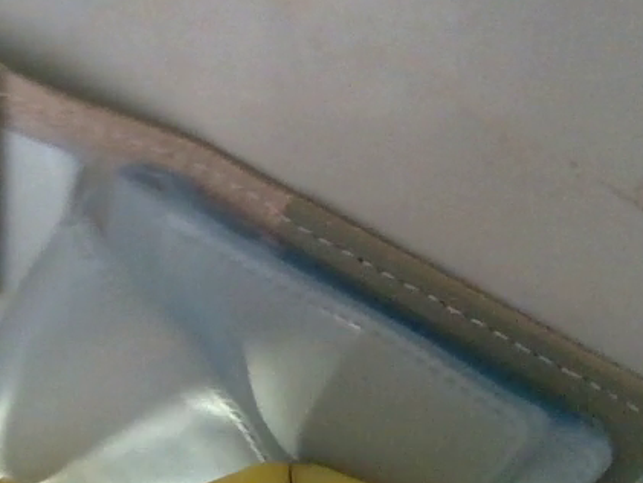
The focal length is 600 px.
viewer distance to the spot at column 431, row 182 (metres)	0.07
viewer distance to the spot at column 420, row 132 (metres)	0.07
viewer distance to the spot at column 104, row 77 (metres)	0.09
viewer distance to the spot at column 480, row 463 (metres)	0.08
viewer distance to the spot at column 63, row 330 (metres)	0.09
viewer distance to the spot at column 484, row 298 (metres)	0.08
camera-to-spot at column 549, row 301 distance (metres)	0.07
